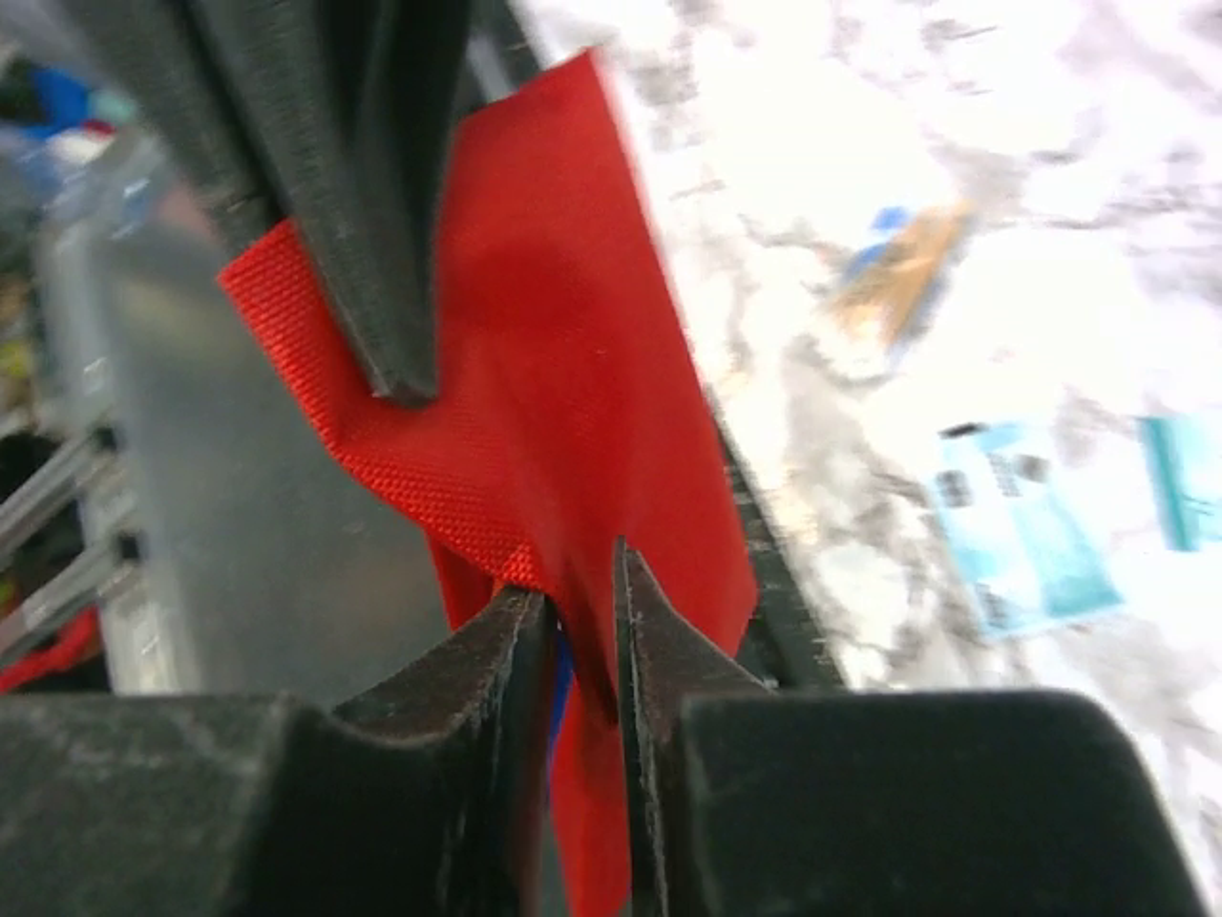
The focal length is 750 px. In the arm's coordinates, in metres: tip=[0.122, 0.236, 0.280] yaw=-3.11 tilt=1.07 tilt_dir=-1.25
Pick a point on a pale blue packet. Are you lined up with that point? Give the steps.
Pale blue packet: at (1033, 568)
Spot straight below the gripper: (585, 561)
Gap right in the picture ≈ 0.084 m
Gap up in the picture ≈ -0.007 m
Picture right, in the arm's axes = (cos(yaw), sin(yaw)) = (cos(-3.11), sin(-3.11)) = (-1.000, -0.032)
Picture up, in the arm's axes = (-sin(yaw), cos(yaw)) = (0.032, -1.000)
Move = gap right × picture right + gap up × picture up = 0.084 × (-1.000, -0.032) + (-0.007) × (0.032, -1.000) = (-0.084, 0.004) m
New position = tip + move = (0.122, 0.236) + (-0.084, 0.004) = (0.038, 0.240) m
Distance to move = √((-0.084)² + 0.004²) = 0.084 m
Lined up (within 0.02 m)? 0.084 ≥ 0.02, so no
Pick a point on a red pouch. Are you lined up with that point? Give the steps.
Red pouch: at (527, 253)
Spot straight below the gripper: (585, 561)
Gap right in the picture ≈ -0.008 m
Gap up in the picture ≈ 0.062 m
Picture right, in the arm's axes = (cos(yaw), sin(yaw)) = (cos(-3.11), sin(-3.11)) = (-1.000, -0.032)
Picture up, in the arm's axes = (-sin(yaw), cos(yaw)) = (0.032, -1.000)
Move = gap right × picture right + gap up × picture up = -0.008 × (-1.000, -0.032) + 0.062 × (0.032, -1.000) = (0.010, -0.062) m
New position = tip + move = (0.122, 0.236) + (0.010, -0.062) = (0.132, 0.174) m
Distance to move = √(0.010² + (-0.062)²) = 0.063 m
Lined up (within 0.02 m)? 0.063 ≥ 0.02, so no
